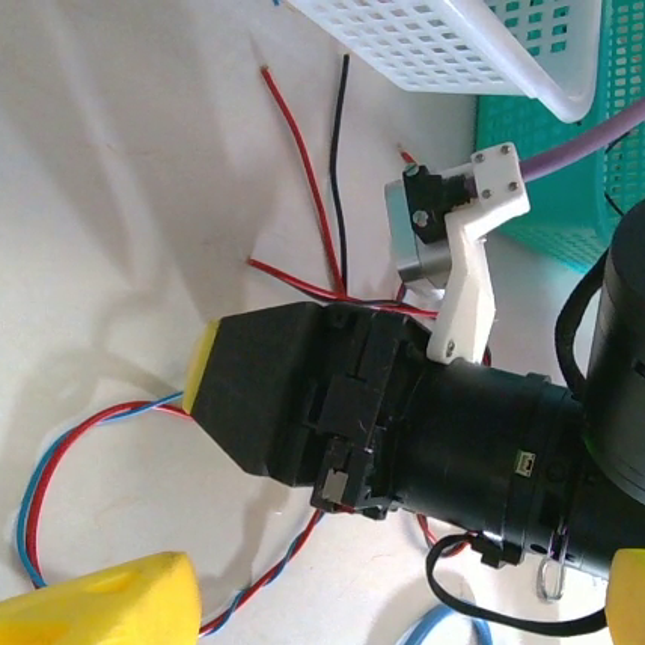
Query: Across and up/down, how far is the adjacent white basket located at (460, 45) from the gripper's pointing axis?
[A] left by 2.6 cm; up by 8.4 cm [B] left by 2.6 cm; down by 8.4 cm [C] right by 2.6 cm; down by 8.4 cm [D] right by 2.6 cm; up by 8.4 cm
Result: D
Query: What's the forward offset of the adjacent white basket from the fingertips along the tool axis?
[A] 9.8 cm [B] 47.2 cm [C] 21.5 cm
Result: C
